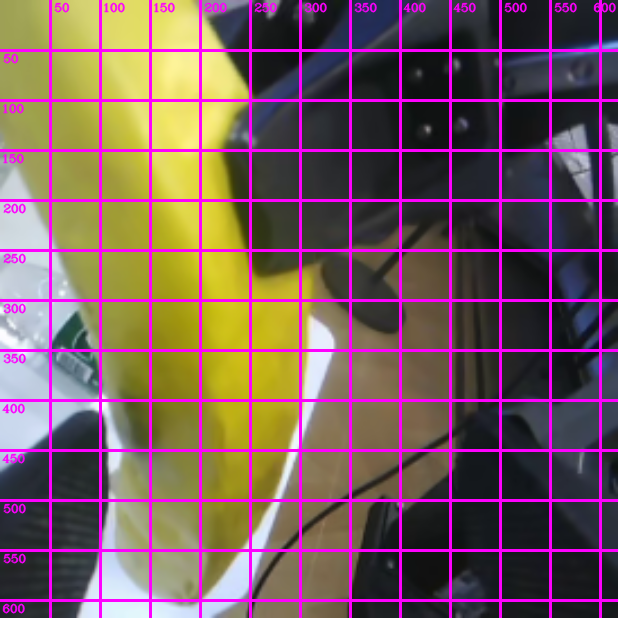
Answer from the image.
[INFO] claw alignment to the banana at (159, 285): Left: 2 centimetres, up: 4 centimetres.
